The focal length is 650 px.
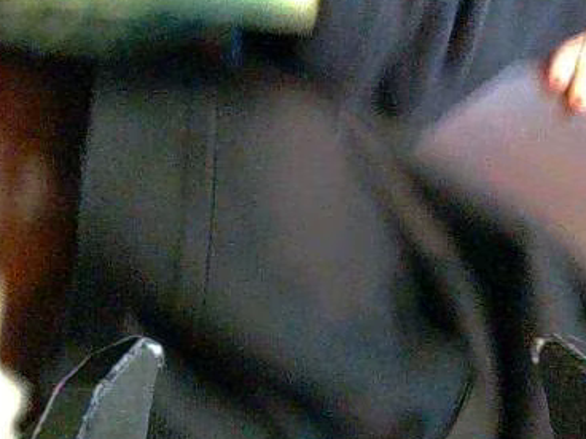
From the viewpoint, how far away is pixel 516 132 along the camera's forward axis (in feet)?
1.059

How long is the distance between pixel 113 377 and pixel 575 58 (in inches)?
14.35

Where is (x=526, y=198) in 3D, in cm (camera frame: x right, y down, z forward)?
(11.0, -1.0, 30.6)

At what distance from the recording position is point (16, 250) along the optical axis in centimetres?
17.6

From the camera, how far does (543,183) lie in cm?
31.8

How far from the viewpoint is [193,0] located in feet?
0.416

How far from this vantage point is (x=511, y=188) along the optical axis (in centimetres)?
30.3

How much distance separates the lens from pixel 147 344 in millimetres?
100

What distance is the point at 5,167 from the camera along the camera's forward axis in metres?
0.185

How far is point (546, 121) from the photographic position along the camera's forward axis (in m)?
0.342

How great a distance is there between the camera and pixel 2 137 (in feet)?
0.616

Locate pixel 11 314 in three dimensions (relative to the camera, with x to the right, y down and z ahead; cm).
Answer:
(-7.4, 2.5, 16.9)

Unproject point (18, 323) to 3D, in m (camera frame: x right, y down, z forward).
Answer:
(-0.073, 0.028, 0.169)
